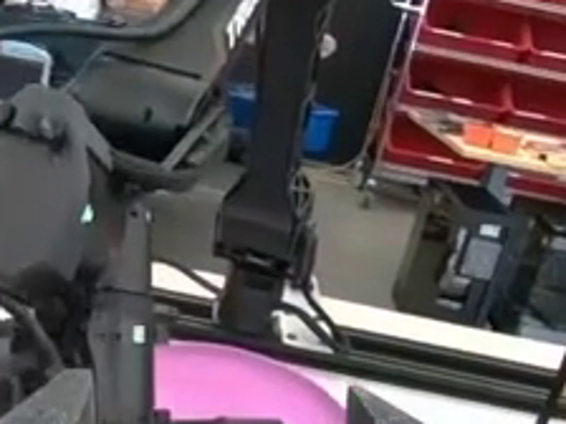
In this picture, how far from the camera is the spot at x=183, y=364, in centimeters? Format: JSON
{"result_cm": 67}
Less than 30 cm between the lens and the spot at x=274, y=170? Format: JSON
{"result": false}
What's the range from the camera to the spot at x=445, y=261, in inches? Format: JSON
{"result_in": 120}
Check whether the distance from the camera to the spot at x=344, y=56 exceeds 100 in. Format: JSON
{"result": true}
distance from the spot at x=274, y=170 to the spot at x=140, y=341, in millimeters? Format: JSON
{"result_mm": 362}
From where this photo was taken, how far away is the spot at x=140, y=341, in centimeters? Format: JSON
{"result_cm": 35}
